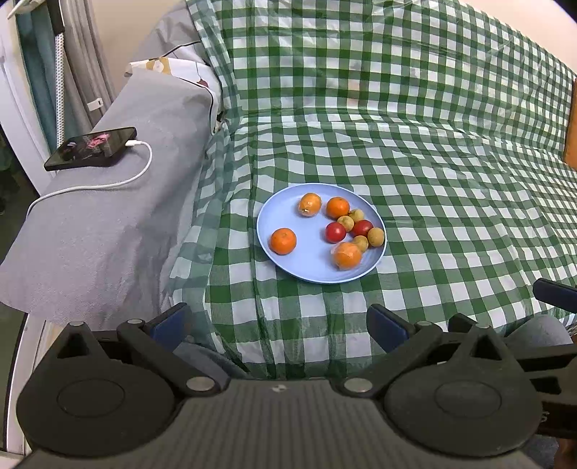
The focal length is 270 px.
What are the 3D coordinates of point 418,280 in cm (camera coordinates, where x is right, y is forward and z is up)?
(20.2, 35.6, -5.8)

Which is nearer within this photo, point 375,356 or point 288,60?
point 375,356

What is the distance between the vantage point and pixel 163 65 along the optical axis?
20.07 inches

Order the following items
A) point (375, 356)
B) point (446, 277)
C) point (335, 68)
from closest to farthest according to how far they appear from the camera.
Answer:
point (375, 356), point (446, 277), point (335, 68)

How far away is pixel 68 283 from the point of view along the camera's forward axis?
0.196 metres

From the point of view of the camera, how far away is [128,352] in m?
0.077

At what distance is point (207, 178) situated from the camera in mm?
469

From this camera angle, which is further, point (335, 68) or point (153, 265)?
point (335, 68)

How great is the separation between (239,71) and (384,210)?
48.2cm

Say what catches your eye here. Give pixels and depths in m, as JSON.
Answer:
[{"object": "round pale-blue plate", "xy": [285, 217], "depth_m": 0.425}, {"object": "green-checked plastic cloth", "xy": [433, 180], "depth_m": 0.502}, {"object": "grey cover", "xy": [90, 235], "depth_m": 0.232}]

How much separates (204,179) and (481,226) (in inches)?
21.42

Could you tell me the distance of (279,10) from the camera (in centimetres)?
48.1

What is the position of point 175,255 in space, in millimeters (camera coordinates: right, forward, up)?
(-148, 357, -21)

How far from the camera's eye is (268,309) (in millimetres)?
332

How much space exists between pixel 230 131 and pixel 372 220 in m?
0.395

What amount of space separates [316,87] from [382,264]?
50.5 centimetres

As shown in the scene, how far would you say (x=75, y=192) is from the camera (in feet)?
0.813

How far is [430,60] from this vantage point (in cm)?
53.6
